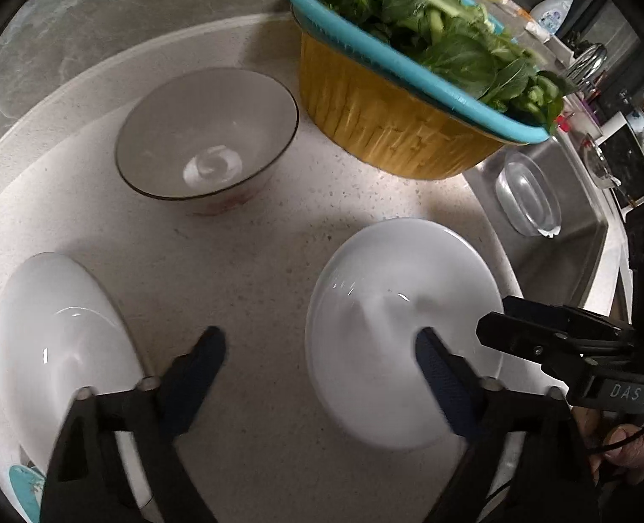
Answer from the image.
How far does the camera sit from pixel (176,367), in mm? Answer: 71 millimetres
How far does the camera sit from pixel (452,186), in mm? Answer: 259 millimetres
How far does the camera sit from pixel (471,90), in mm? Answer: 143 millimetres
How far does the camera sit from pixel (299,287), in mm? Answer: 195 millimetres
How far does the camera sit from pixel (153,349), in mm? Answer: 160 millimetres
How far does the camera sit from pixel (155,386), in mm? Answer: 63 millimetres
